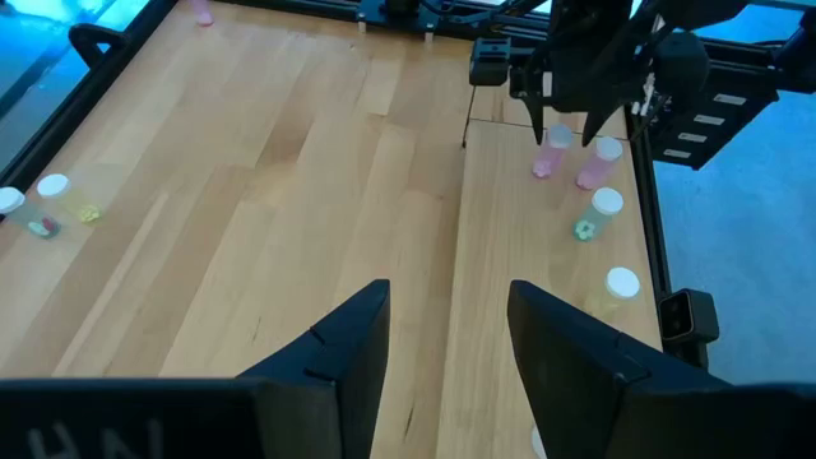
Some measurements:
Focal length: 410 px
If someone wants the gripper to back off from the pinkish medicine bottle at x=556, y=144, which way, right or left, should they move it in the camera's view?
Left

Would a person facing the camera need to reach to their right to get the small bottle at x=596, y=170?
No

